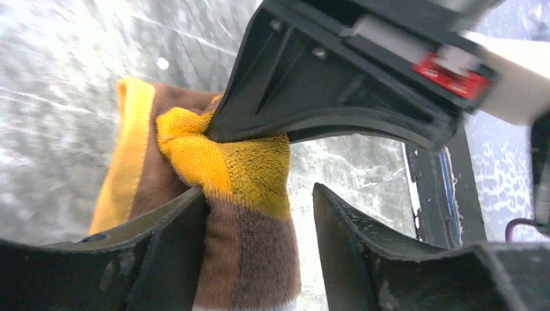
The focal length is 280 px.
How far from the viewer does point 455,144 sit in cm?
33.0

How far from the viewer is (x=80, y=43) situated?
0.554ft

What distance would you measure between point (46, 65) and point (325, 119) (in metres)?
0.16

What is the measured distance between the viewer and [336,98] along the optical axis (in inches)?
4.58

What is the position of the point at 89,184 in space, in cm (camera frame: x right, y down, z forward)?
(-10.9, 1.6, 16.4)

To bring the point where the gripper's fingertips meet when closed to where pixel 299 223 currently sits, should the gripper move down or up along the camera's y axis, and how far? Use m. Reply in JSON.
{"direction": "down", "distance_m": 0.036}

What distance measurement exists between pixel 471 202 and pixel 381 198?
5.82 inches

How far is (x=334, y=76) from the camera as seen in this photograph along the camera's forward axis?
11.8cm

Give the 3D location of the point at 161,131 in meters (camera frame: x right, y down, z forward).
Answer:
(-0.061, -0.014, 0.151)

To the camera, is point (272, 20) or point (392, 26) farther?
point (272, 20)

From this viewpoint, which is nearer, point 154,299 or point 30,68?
point 154,299

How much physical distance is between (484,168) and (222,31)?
359 mm

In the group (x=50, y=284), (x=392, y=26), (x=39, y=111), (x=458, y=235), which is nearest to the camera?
(x=50, y=284)

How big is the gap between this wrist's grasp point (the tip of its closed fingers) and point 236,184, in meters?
0.02

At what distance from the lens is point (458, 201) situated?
0.32 metres

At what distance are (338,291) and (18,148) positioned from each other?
0.582ft

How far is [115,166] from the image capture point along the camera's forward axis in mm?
141

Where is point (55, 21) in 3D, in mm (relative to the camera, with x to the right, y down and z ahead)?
(-130, -81, 164)

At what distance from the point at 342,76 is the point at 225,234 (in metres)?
0.09

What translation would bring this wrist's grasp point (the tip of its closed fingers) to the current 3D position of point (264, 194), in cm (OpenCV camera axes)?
(0.1, 0.1, -1.3)

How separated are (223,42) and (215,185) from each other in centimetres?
13.0

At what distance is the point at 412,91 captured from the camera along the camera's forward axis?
0.312 feet

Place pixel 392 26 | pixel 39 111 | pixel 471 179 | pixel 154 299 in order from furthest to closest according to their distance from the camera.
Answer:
pixel 471 179 > pixel 39 111 > pixel 392 26 > pixel 154 299

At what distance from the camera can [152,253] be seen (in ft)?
0.25

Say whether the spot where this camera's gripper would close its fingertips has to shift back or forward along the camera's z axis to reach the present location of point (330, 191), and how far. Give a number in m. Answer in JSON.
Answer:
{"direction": "back", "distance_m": 0.022}

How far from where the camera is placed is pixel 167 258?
86 mm

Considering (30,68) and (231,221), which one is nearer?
(231,221)
